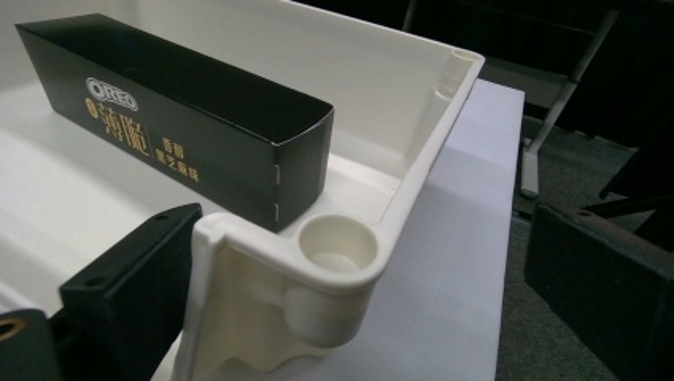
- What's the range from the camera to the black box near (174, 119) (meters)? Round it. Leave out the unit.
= 0.16
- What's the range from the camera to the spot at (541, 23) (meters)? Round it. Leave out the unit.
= 1.67
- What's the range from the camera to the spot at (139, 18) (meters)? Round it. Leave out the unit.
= 0.29
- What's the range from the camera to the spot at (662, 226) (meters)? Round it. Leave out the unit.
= 1.11
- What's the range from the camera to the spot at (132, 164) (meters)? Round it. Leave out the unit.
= 0.20
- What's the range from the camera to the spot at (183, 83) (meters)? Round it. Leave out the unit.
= 0.17
